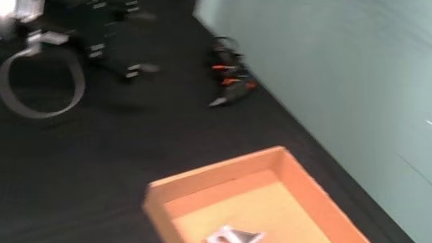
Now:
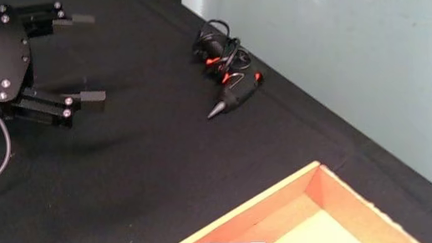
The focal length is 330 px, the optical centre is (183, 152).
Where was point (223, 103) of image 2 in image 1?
[224, 99]
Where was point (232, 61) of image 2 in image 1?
[236, 70]
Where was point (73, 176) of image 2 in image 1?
[112, 124]
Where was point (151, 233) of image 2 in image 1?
[164, 170]
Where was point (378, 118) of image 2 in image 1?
[336, 142]
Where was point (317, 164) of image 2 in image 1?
[281, 147]
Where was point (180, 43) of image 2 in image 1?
[195, 49]
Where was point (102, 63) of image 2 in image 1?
[136, 51]
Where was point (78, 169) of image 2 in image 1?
[116, 121]
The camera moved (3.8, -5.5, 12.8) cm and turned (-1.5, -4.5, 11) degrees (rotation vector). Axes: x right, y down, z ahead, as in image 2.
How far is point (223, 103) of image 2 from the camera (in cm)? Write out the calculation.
Same point in image 1: (224, 99)
Lens distortion: small
Without the rotation = (224, 99) rotated by (1.5, 4.5, -11) degrees = (239, 80)
Disparity in y = 80 - 103 = -23 px
Pixels from centre = 80 - 152 = -72 px
Depth = (focal length × move down - pixels from centre × move ahead) / disparity = (330 × (-5.5) - (-72) × 12.8) / (-23) = (-1815 - (-921.6)) / (-23) = -893.4 / (-23) = 38.8 cm
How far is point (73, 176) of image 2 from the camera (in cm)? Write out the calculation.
Same point in image 1: (112, 124)
Lens distortion: small
Without the rotation = (112, 124) rotated by (1.5, 4.5, -11) degrees = (134, 127)
Disparity in x = 134 - 73 = 61 px
Pixels from centre = 134 - 183 = -49 px
Depth = (focal length × move right - pixels from centre × move ahead) / disparity = (330 × 3.8 - (-49) × 12.8) / 61 = (1254 - (-627.2)) / 61 = 1881.2 / 61 = 30.8 cm
